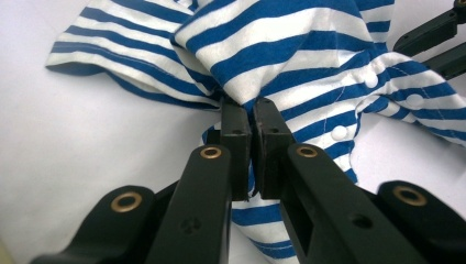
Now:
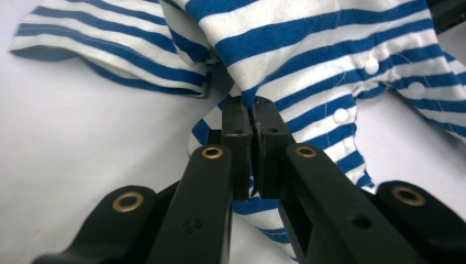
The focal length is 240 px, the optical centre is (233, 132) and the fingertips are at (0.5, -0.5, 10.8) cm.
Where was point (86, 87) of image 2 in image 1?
[111, 100]
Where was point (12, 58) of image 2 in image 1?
[47, 73]
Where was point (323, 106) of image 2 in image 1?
[322, 121]
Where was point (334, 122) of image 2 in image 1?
[332, 139]
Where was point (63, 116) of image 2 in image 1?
[89, 126]
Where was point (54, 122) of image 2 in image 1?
[81, 132]
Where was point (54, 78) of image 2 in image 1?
[83, 91]
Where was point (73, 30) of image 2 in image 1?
[103, 47]
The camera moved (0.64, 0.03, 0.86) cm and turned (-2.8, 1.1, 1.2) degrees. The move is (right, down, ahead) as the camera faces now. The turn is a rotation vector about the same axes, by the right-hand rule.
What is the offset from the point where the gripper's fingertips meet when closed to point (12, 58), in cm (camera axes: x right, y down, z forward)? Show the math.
Match in image 1: (47, 73)
Lens distortion: small
With the camera's turn undone = (47, 73) rotated by (2.8, -1.1, -1.2) degrees = (36, 63)
Parallax in x = 36 − 12 = 24 px
Pixels from centre = 36 − 233 = -197 px
Depth = (focal length × move right − pixels from centre × move ahead) / parallax = (240 × 0.64 − (-197) × 0.86) / 24 = (153.6 − (-169.42)) / 24 = 323.02 / 24 = 13.5 cm
Right of the camera ≈ -12.6 cm
Down from the camera ≈ -4.2 cm
From the fingertips = (right, down, depth) − fingertips = (-12.6, -4.2, 13.5) − (0.5, -0.5, 10.8) = (-13.1, -3.7, 2.7) cm
If I closed now, would that point be between the fingertips? no
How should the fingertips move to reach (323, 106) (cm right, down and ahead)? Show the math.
Match in image 1: (322, 121)
Lens distortion: small
With the camera's turn undone = (322, 121) rotated by (2.8, -1.1, -1.2) degrees = (317, 108)
Parallax in x = 317 − 323 = -6 px, too small to triangulate
Estimated depth ≈ 14.3 cm
Right of the camera = (x − centre x) × depth / focal length = (323 − 233) × 14.3 / 240 = 5.4 cm
Down from the camera = (y − centre y) × depth / focal length = (106 − 132) × 14.3 / 240 = -1.5 cm
From the fingertips = (right, down, depth) − fingertips = (5.4, -1.5, 14.3) − (0.5, -0.5, 10.8) = (4.9, -1.0, 3.5) cm
If I closed now, would that point be between the fingertips? no
